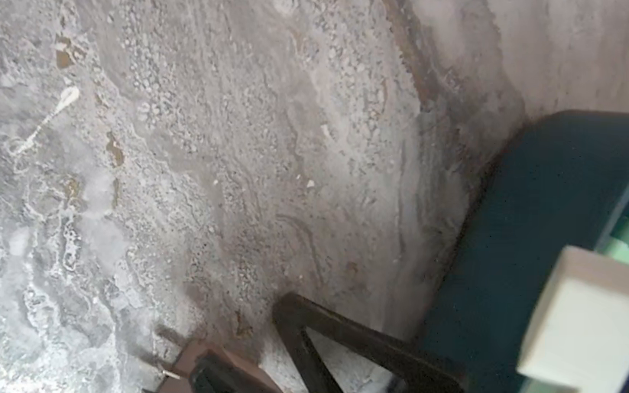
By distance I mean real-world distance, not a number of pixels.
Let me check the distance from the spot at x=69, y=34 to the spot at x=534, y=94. Approximately 23.0 cm.
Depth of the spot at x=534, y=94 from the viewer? Somewhere near 29.6 cm.
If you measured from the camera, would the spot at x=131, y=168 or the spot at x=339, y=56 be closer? The spot at x=131, y=168 is in front.
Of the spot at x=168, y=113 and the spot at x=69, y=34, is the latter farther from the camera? no
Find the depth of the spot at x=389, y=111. Close to 24.2 cm.
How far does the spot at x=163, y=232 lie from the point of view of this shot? About 19.3 cm from the camera.
